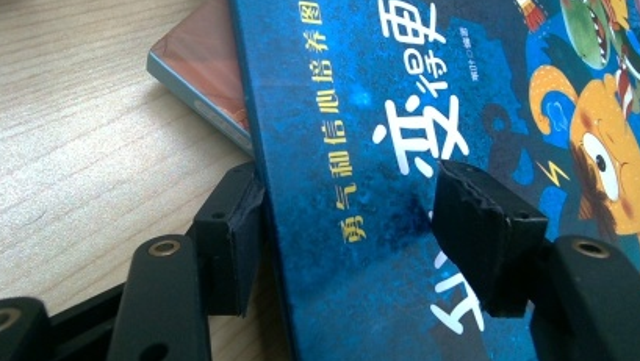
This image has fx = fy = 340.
Query: What distance is there between the surface at (349, 21) and the surface at (57, 83) in centimetres? Spell it out.
Result: Nine centimetres
Query: From the camera, how far is the surface at (57, 83) in centimetres? Spell it out.
Result: Nine centimetres
Query: Determine whether the surface at (77, 39) is positioned farther from the camera than the surface at (517, 64).
Result: No
Query: Which object lies further away from the lens, the surface at (495, 164) or the surface at (96, 285)?
Result: The surface at (495, 164)
Query: Of the two, the surface at (349, 21) and the surface at (2, 228), which one is farther back?
Result: The surface at (349, 21)
Query: What's the 3D distance the surface at (2, 228) to the surface at (495, 164) in centimetres? Spell it out.
Result: Fifteen centimetres
Query: How far apart, point to point, are the surface at (517, 64) and the surface at (96, 285) in centimetres? Spell it out.
Result: Seventeen centimetres
